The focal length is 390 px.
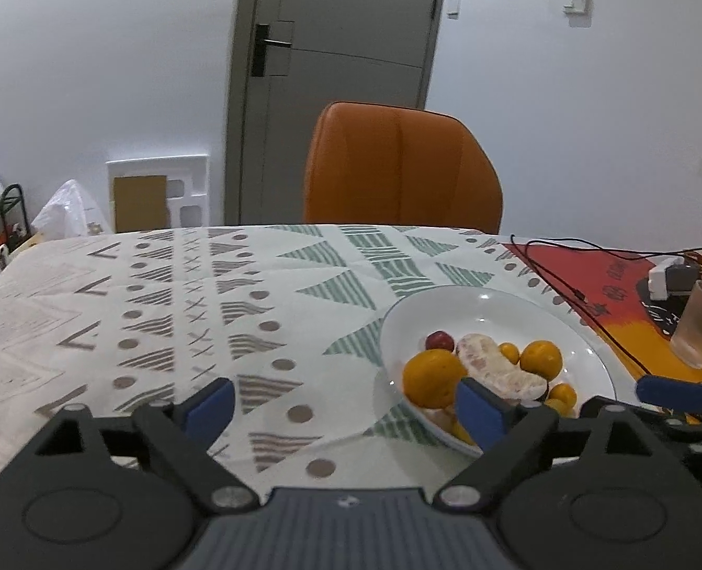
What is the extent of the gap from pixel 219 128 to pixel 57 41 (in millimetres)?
878

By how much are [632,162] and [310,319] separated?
35.80 inches

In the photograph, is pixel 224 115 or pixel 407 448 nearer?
pixel 407 448

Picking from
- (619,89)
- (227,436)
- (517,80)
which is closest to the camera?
(227,436)

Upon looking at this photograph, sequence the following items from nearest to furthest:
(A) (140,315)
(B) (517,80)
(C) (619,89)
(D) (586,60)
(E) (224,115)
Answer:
(A) (140,315), (C) (619,89), (D) (586,60), (B) (517,80), (E) (224,115)

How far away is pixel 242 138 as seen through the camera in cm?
152.9

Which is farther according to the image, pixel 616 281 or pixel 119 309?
pixel 616 281

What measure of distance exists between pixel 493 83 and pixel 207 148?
1173 millimetres

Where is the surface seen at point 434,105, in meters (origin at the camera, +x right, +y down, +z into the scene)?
(0.380, -0.816, 1.606)

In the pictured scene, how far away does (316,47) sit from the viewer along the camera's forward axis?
4.623ft

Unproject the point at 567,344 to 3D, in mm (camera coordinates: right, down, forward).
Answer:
(203, 55, 321)

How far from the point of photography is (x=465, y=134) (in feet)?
2.71

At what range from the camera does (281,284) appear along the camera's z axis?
1.263ft

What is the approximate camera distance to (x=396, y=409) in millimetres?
268

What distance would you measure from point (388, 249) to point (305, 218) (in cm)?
22.7

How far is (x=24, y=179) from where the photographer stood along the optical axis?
123.9 centimetres

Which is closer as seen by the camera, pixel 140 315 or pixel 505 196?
pixel 140 315

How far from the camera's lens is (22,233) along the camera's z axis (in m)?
1.30

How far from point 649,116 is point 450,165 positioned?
0.55m

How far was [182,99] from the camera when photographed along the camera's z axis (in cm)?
136.0

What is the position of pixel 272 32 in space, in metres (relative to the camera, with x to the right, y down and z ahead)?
(-0.317, -1.031, 1.321)

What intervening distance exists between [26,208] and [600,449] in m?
2.02

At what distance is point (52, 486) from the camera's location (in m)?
0.05
